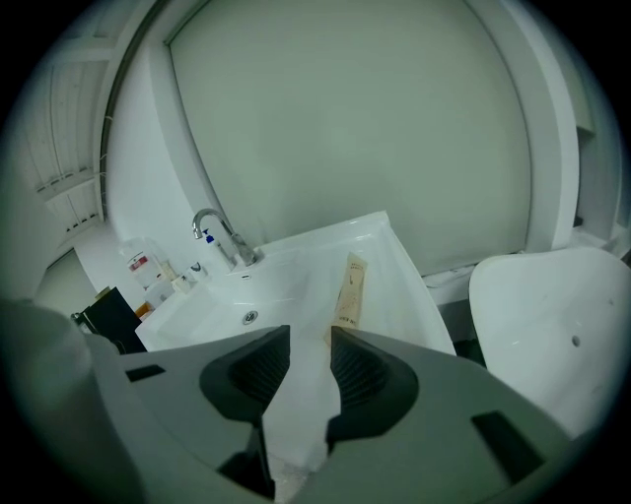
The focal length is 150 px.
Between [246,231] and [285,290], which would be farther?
[246,231]

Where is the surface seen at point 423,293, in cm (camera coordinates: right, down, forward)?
(15.3, 5.9, 17.9)

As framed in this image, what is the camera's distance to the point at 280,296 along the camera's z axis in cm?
50.5

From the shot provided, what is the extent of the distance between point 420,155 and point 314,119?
40.0 centimetres

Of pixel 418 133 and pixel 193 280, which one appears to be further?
pixel 193 280

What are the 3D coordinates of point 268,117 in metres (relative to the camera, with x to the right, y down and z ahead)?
(-0.182, -0.534, 0.457)

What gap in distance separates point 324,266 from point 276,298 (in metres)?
0.234

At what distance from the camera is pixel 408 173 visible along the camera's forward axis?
0.447m

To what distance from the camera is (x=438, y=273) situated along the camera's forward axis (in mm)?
573

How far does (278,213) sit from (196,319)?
601 millimetres

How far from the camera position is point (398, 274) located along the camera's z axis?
238 mm

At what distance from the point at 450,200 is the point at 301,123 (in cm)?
63.6

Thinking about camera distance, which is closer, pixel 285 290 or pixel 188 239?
pixel 285 290

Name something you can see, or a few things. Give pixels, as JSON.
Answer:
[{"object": "tube", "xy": [347, 291]}]

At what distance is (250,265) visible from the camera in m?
0.559

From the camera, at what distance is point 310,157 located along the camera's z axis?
507 mm

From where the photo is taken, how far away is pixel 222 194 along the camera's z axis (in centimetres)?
68.3

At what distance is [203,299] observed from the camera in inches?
23.07
